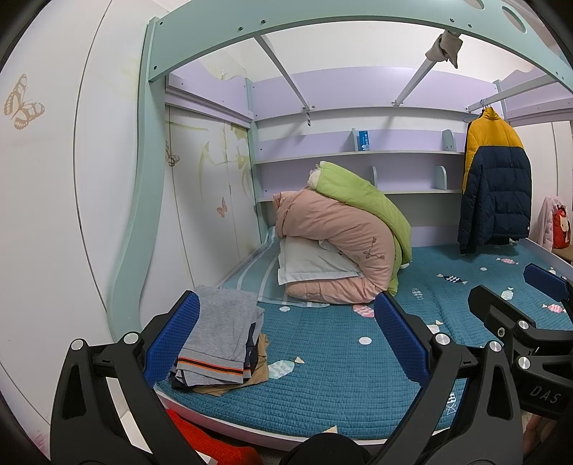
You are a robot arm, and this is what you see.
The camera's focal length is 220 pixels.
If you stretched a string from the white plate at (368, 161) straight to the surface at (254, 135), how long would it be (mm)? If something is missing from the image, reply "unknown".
unknown

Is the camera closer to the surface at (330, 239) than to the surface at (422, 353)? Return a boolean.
false

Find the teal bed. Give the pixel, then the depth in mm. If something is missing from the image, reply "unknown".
(340, 376), 491 millimetres

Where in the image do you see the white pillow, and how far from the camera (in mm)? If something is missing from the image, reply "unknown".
(315, 260), 861 millimetres

